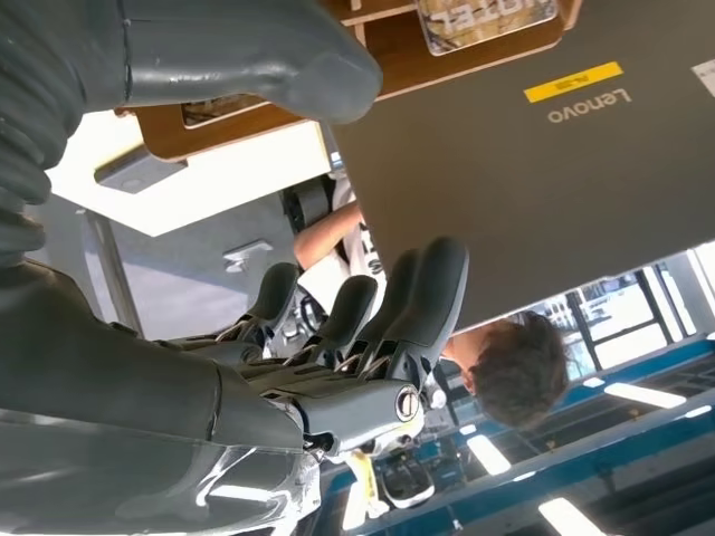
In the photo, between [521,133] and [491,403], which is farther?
[491,403]

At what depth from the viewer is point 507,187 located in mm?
319

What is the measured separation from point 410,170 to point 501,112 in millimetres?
79

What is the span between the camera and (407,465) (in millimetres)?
2077

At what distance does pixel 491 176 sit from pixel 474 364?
2.220ft

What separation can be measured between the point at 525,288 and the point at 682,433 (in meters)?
4.297

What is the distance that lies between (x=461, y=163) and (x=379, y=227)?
74 mm

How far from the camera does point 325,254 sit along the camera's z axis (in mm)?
1058

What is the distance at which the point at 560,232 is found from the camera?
11.89 inches

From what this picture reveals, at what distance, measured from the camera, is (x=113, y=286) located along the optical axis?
1.943m

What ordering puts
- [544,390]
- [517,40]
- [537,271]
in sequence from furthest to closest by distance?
1. [544,390]
2. [537,271]
3. [517,40]

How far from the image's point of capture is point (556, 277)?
0.292 m

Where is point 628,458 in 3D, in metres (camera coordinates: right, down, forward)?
(2.105, 1.479, 3.618)

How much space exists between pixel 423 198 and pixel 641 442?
415.6 centimetres

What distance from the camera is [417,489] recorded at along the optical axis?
6.594 ft

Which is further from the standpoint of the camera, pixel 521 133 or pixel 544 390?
pixel 544 390

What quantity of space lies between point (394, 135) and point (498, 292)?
13.5 cm

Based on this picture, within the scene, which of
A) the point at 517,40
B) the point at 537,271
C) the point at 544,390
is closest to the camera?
the point at 517,40

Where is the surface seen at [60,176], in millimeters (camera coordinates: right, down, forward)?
(-275, -85, 453)

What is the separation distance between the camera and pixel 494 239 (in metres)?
0.307

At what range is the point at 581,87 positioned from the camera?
1.110ft

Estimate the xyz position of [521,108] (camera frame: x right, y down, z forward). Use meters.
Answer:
(0.117, -0.114, 0.339)

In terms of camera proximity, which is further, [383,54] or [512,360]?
[512,360]
